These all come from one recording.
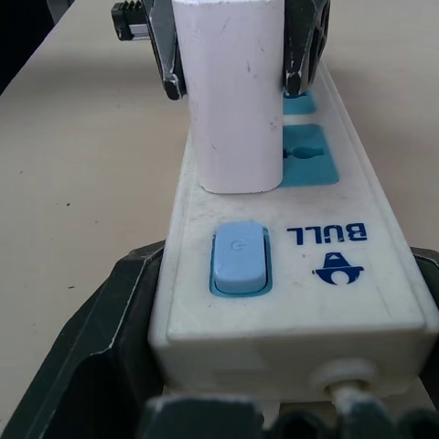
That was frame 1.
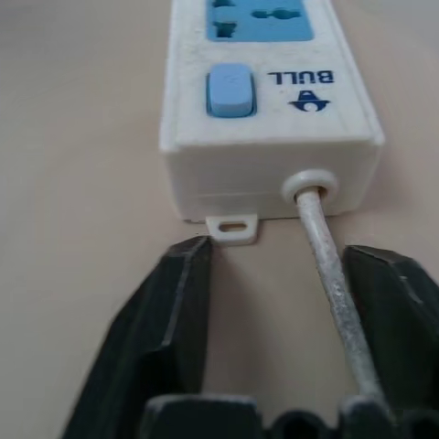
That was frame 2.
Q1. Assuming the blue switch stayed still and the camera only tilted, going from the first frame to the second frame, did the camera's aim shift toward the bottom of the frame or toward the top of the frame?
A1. toward the bottom of the frame

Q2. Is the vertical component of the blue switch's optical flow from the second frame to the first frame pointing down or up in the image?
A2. down

